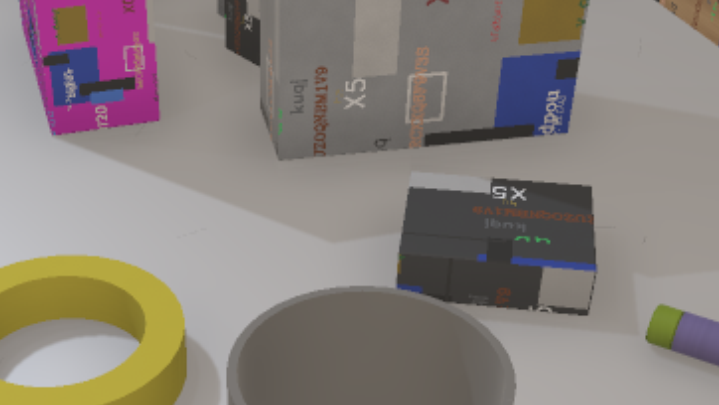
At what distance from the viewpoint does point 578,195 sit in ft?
2.025

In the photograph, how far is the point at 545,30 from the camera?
68.2cm

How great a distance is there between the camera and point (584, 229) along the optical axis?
59.3 cm

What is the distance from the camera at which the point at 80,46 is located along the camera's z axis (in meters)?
0.680

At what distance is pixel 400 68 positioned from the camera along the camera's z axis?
67.4 centimetres

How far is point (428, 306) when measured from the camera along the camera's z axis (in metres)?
0.399

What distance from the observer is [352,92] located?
67.4 cm
